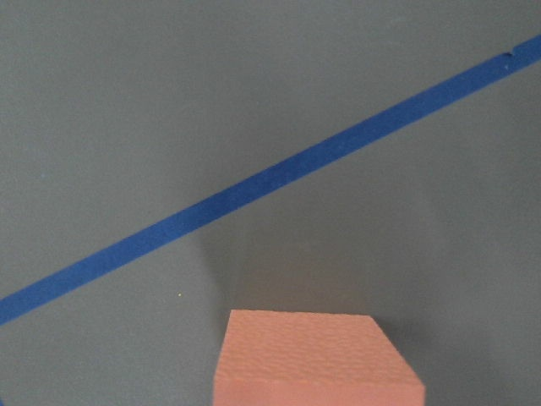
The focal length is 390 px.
If I'm looking through this camera, how far away is the point at column 116, row 262, in millimetres? Use a full sentence.

From where the picture was taken, the point at column 116, row 262 is about 168 mm away.

What is the distance between the camera and the point at column 284, row 227, in millimetres? Use a full sentence.

The depth of the point at column 284, row 227 is 169 mm.

From where this photo was taken, how far away is the point at column 84, row 138, in millimetres? Use a full sentence.

Seen from the camera, the point at column 84, row 138 lies at a depth of 165 mm.

I'm checking: the point at column 103, row 57 further than 70 mm from the camera?

Yes

